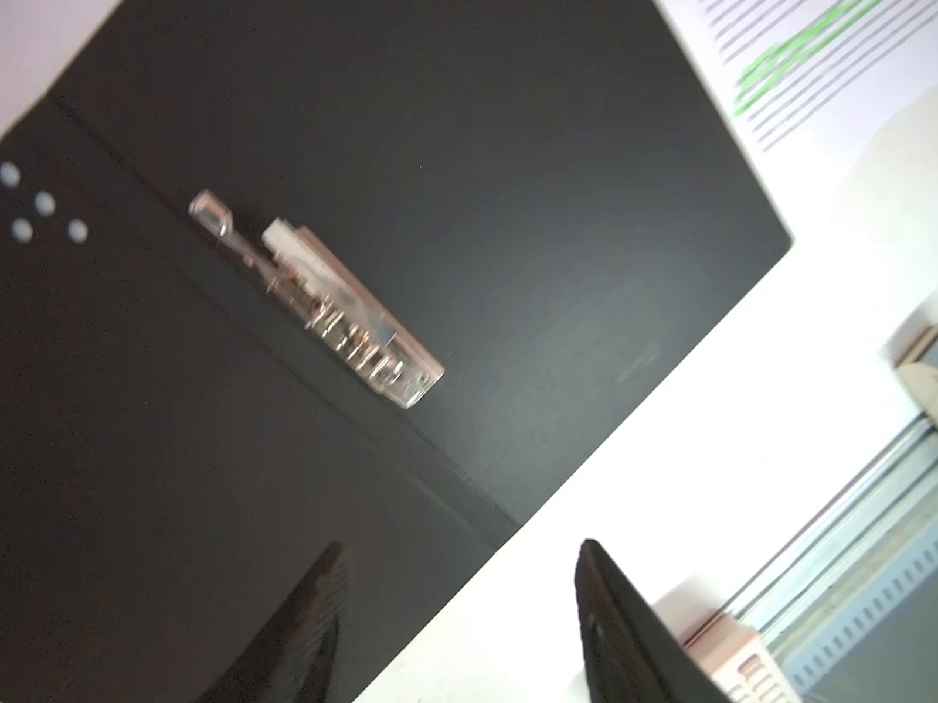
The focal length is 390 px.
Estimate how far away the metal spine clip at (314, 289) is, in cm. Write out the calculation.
Physical size ~ 3.3 cm
Opposite edges: (293, 312), (341, 263)
Apparent size = sqrt((341 - 293)**2 + (312 - 263)**2) = 69 px
Distance = focal length * physical size / apparent size = 390 * 3.3 / 69 = 18.7 cm
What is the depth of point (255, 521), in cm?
21.8
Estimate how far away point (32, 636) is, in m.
0.210
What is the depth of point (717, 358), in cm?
25.2
